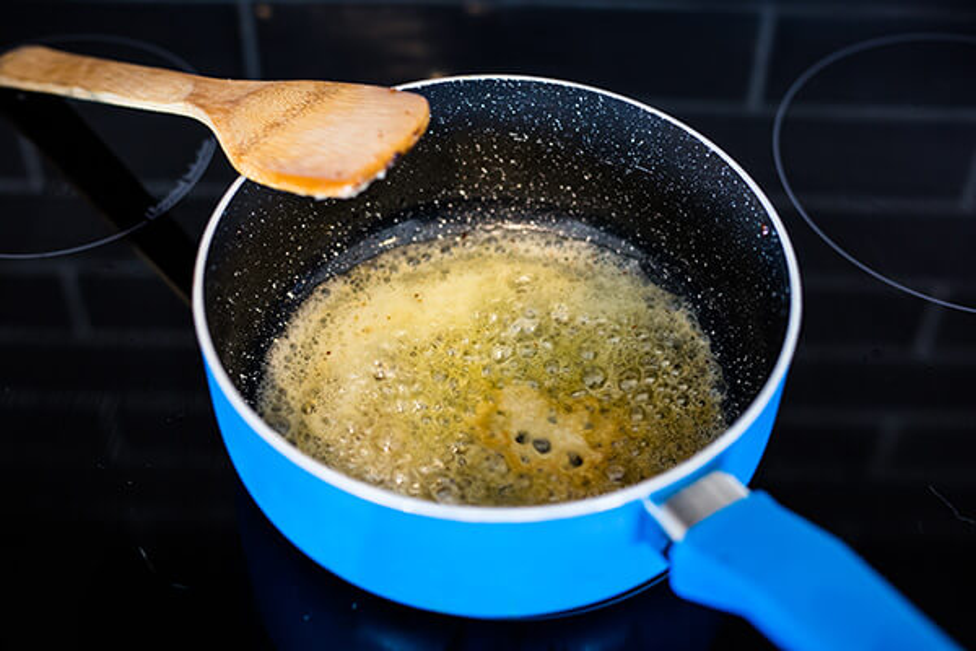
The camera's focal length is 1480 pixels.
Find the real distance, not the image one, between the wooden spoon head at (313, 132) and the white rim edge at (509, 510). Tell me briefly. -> It comes to 6.5 inches.
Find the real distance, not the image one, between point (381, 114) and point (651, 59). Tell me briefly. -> It comes to 6.8 inches.
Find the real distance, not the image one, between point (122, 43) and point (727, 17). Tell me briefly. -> It comes to 9.9 inches.
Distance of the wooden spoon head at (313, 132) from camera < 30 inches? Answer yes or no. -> yes
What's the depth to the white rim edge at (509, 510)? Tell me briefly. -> It's about 14.4 inches away.
